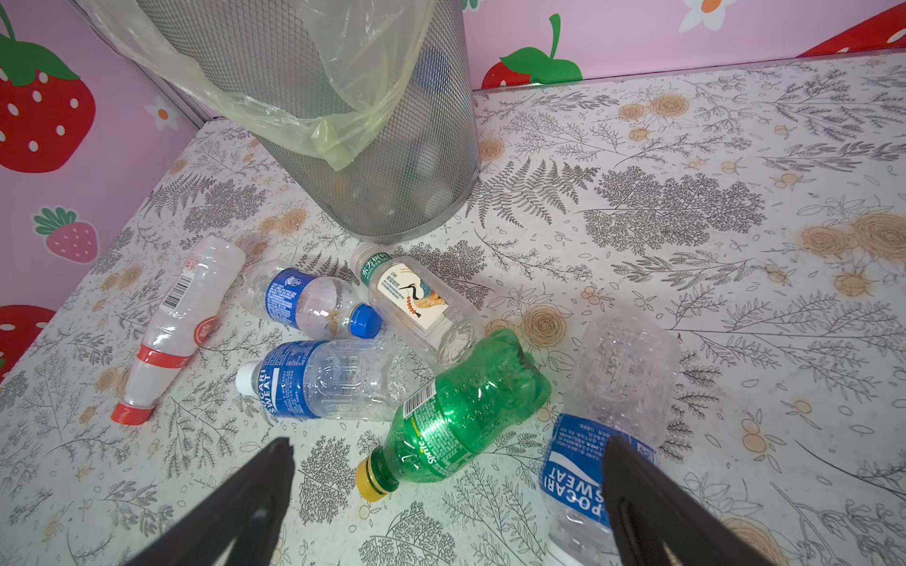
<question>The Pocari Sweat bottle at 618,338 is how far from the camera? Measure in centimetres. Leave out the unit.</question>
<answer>27.1</answer>
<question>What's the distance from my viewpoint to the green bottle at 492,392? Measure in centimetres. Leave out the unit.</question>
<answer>21.5</answer>
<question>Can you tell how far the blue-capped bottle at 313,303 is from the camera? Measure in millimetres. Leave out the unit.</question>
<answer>307</answer>
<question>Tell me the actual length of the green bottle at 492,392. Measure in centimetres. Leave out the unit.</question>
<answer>16.0</answer>
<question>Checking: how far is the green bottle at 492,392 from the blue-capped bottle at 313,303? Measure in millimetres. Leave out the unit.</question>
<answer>191</answer>
